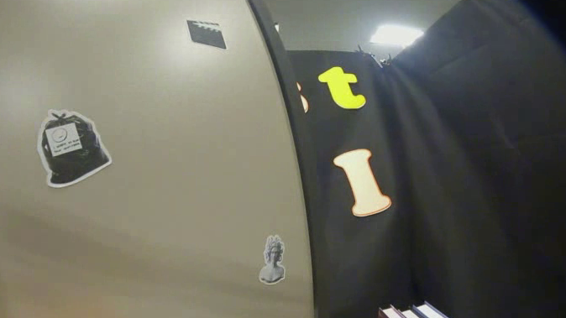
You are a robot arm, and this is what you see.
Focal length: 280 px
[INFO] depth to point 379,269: 82.5 cm.
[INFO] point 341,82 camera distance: 129.7 cm.
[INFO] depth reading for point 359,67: 136.8 cm.
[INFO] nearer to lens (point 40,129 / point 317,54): Point 40,129.
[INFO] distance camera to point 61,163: 10.2 cm.
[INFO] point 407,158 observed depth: 103.2 cm.
